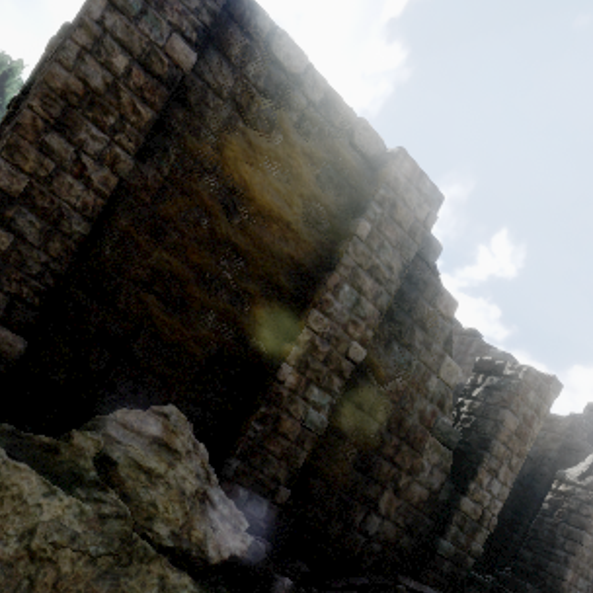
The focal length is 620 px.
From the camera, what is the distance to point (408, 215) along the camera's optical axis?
10.9 m

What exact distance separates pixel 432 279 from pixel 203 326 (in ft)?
15.4

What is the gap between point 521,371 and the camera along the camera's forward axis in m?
13.2

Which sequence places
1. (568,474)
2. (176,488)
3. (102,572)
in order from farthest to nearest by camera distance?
(568,474)
(176,488)
(102,572)

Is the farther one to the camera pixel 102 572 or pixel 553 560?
pixel 553 560

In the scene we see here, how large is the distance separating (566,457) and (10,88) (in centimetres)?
6600

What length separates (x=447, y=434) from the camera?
483 inches

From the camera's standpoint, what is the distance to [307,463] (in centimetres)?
1031

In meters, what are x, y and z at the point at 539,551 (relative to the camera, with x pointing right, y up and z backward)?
(6.16, -6.47, -15.21)

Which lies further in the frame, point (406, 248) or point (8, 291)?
point (406, 248)

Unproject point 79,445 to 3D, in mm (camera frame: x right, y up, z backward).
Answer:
(-2249, -1548, -6166)

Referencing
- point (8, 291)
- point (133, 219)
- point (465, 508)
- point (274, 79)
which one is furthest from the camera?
point (465, 508)

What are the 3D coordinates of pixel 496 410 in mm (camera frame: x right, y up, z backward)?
(4146, -2440, -12999)

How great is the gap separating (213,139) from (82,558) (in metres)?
6.00

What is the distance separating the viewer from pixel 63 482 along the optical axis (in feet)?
19.5

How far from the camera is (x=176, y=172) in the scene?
897 cm

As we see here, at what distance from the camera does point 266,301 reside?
32.0 feet

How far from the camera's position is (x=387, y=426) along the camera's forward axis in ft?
37.3

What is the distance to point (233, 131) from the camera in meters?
9.44

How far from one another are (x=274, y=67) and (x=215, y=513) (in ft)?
21.2

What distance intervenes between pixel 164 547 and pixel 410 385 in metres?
6.62

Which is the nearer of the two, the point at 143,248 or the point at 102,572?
the point at 102,572

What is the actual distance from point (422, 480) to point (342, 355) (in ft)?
11.8
